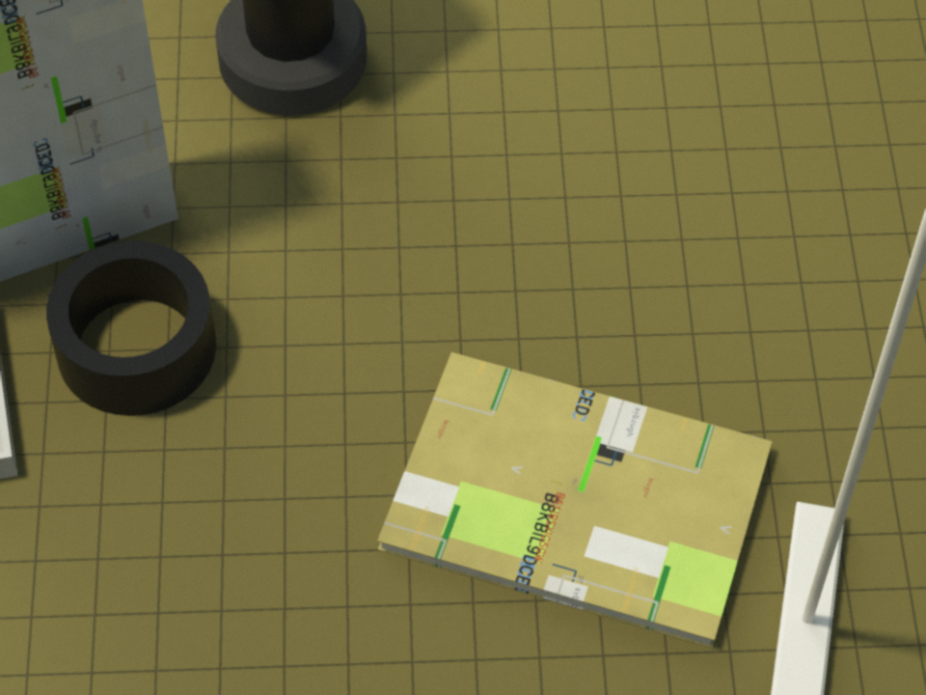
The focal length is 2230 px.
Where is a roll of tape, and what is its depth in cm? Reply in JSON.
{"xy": [117, 285], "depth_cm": 146.1}
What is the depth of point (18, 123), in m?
1.372
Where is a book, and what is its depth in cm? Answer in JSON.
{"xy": [578, 498], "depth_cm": 138.7}
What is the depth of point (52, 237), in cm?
147.4
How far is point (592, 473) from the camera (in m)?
1.397
